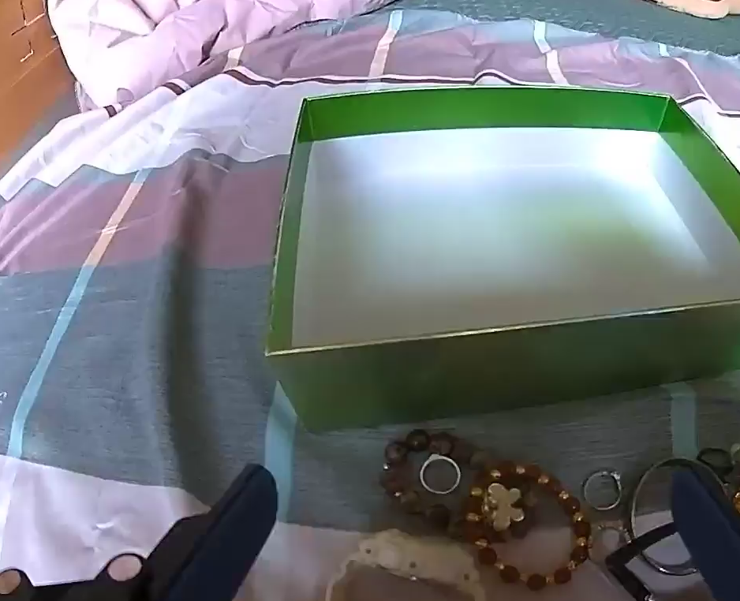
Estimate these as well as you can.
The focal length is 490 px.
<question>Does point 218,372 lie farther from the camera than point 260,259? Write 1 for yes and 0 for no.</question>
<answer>0</answer>
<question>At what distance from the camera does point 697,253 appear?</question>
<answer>Approx. 0.29 m.</answer>
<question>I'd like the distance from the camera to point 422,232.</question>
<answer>Approx. 0.32 m.</answer>
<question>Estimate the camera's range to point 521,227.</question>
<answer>Approx. 0.32 m.</answer>
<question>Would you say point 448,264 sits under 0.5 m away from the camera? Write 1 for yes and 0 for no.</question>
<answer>1</answer>
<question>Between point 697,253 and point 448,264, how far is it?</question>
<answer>Approx. 0.18 m.</answer>
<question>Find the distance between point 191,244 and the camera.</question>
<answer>Approx. 0.33 m.</answer>
